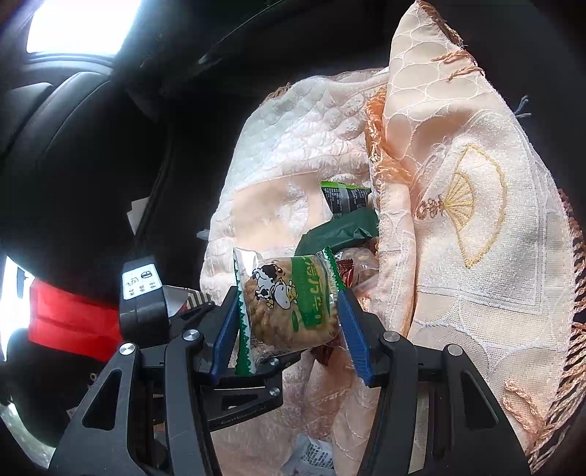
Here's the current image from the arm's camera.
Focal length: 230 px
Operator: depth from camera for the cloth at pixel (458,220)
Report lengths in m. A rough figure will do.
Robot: 0.09
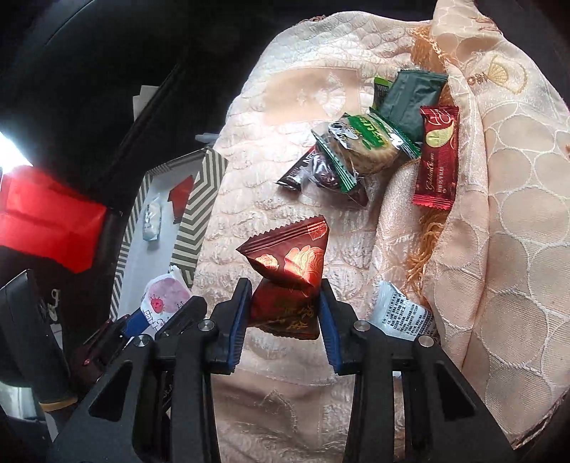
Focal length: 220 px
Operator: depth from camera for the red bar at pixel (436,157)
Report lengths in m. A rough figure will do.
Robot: 0.12
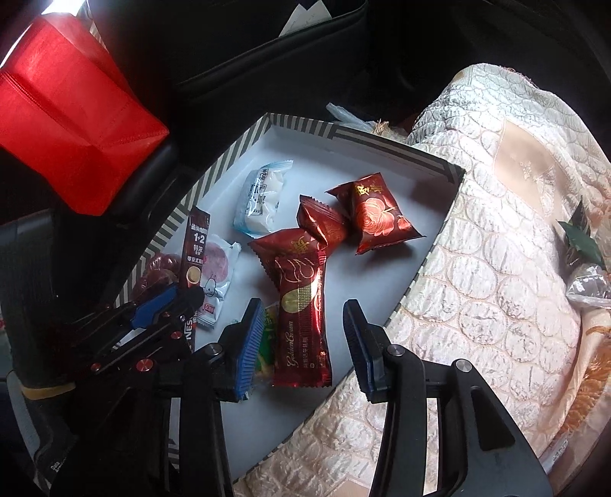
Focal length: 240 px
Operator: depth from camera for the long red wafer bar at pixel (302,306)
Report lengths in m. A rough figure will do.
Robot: 0.14
